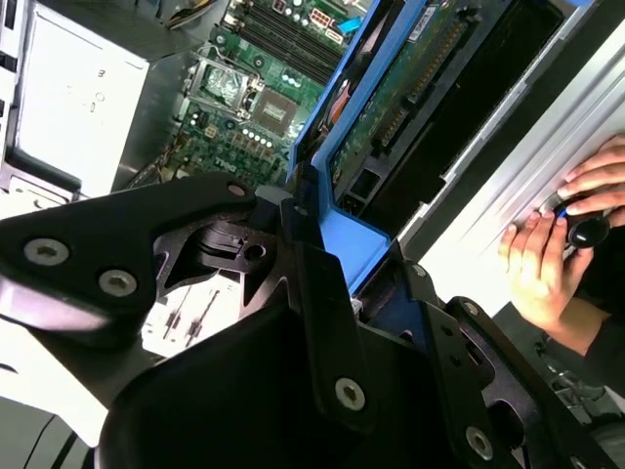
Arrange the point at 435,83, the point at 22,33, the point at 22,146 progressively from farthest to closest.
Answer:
1. the point at 22,146
2. the point at 22,33
3. the point at 435,83

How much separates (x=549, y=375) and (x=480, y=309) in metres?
1.940

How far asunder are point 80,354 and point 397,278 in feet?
0.300

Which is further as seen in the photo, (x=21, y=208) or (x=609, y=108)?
(x=609, y=108)

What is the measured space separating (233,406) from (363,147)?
0.319 feet

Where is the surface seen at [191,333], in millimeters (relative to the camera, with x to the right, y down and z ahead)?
(-189, 160, 611)

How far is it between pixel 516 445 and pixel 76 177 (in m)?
0.345

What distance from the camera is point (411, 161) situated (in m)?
0.127

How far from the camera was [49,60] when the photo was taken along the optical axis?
271 mm

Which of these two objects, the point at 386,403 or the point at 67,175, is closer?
the point at 386,403

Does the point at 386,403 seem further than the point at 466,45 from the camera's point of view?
No

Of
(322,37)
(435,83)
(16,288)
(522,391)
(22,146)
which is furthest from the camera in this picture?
(322,37)

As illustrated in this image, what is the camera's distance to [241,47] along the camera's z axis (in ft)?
1.288

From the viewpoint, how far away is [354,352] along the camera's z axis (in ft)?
0.243

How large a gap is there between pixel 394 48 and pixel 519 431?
0.414 ft

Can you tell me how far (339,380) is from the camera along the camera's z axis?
0.067 m

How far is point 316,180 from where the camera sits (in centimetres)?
15.1

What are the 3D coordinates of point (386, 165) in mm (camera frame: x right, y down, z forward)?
(25, -22, 129)

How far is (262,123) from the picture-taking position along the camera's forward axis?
431 millimetres

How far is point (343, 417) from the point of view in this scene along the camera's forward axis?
0.061 metres

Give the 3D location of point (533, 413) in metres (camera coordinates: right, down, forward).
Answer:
(0.053, 0.043, 0.091)

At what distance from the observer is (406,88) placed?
0.122m
